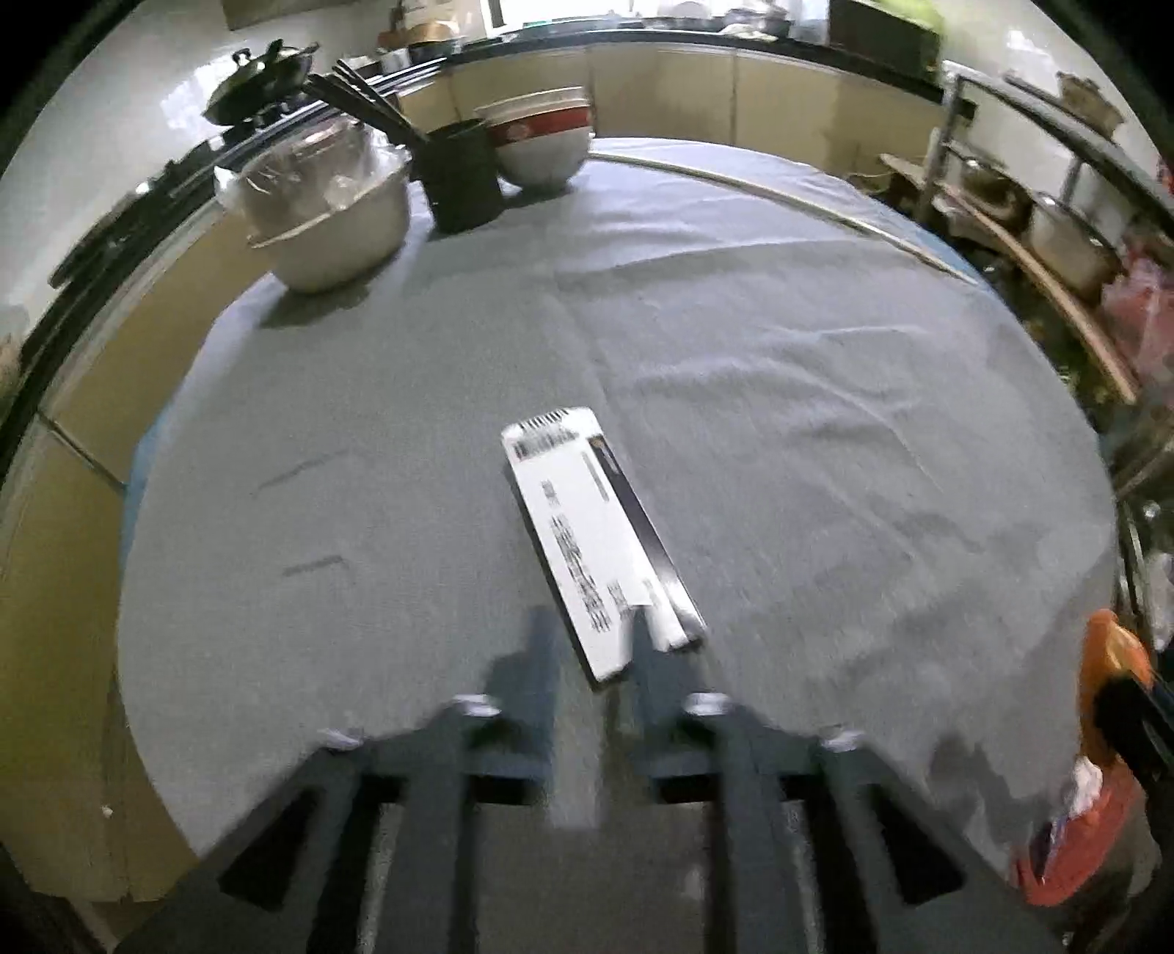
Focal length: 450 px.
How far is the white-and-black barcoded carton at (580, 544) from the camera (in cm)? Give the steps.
Physical span ≈ 5.1 cm
Edges: (541, 561), (648, 516)
Span in pixels = √((648 - 541)² + (561 - 516)²) = 116 px
Distance = focal length · physical span / span in pixels = 450 · 5.1 / 116 = 19.8 cm
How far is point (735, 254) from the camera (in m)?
0.329
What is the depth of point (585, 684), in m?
0.180
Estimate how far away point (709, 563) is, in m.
0.200
